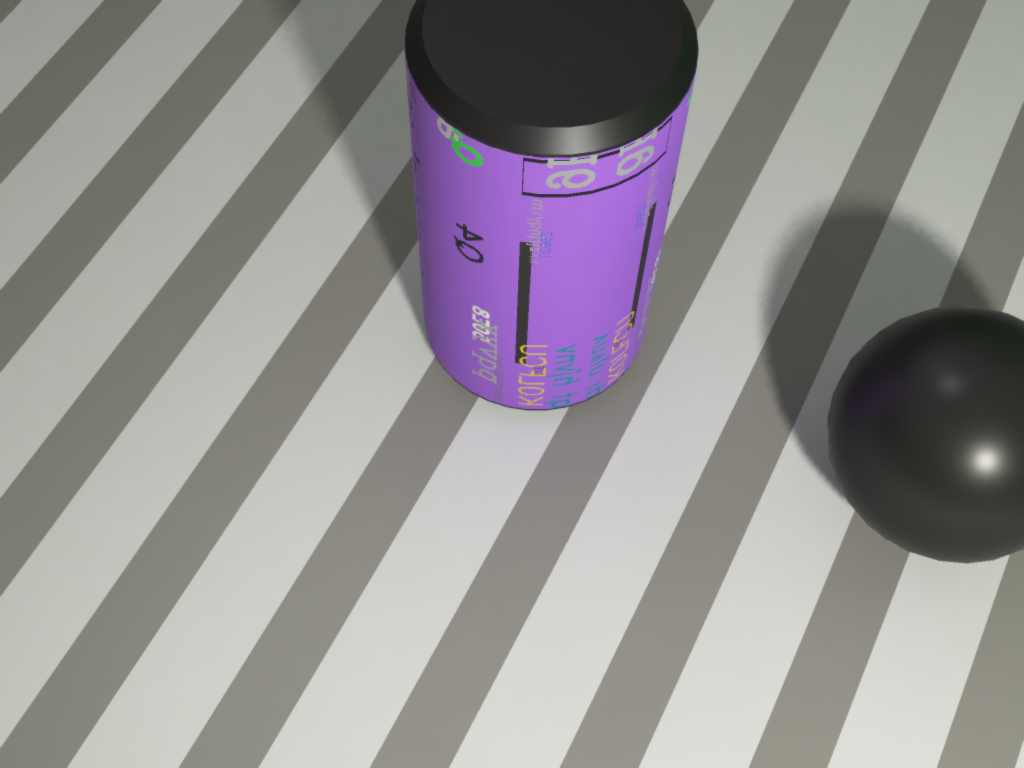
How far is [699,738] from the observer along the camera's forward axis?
34.3 cm

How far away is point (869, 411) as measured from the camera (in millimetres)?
332

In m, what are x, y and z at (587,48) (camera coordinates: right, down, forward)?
(0.017, -0.074, 0.295)

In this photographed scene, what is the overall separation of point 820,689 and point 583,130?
0.16 m

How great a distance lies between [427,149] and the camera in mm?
307

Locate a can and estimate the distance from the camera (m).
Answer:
[543, 184], 0.294 m

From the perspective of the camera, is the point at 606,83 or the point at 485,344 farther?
the point at 485,344

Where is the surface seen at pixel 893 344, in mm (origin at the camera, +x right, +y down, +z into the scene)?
(96, -10, 337)

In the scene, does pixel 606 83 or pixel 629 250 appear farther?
pixel 629 250

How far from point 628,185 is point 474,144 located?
37 millimetres

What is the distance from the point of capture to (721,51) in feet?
1.51

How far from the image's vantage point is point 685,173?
0.43 meters

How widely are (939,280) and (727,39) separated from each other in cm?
11.5

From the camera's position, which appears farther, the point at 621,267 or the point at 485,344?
the point at 485,344

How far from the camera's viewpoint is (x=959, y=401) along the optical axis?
319mm

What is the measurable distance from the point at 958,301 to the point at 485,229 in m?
0.17

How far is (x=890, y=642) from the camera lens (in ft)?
1.17

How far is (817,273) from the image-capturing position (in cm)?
41.4
